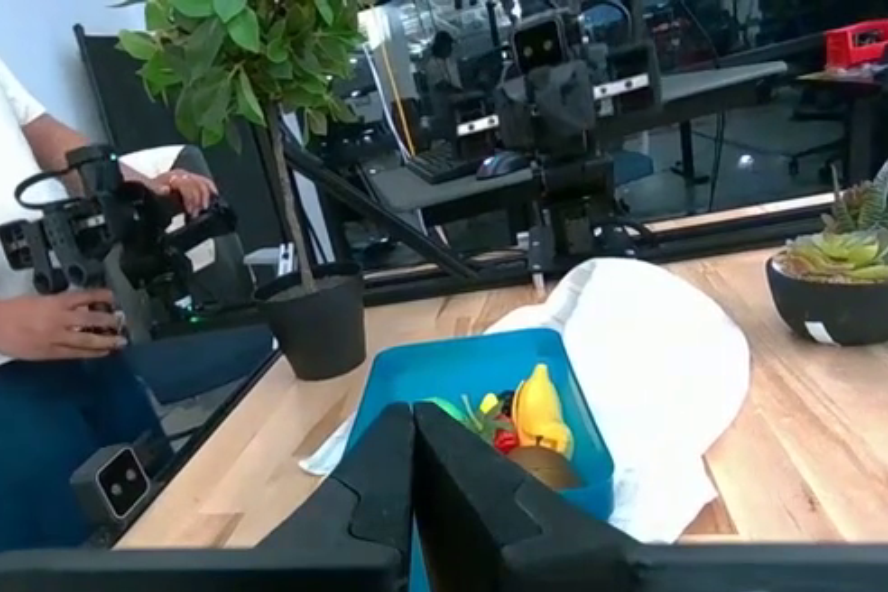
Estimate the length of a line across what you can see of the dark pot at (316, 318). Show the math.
True size ≈ 9.3 cm
Edge pixels: (275, 335), (363, 311)
Size in the image = √((363 - 275)² + (335 - 311)²) = 91 px
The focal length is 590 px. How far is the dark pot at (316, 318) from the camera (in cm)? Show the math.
Depth = focal length · true size / size in the image = 590 · 9.3 / 91 = 60.3 cm
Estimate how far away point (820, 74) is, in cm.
240.8
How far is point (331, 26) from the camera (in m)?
0.468
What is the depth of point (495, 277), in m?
0.756
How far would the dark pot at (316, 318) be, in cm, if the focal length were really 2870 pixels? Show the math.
Depth = focal length · true size / size in the image = 2870 · 9.3 / 91 = 293.3 cm
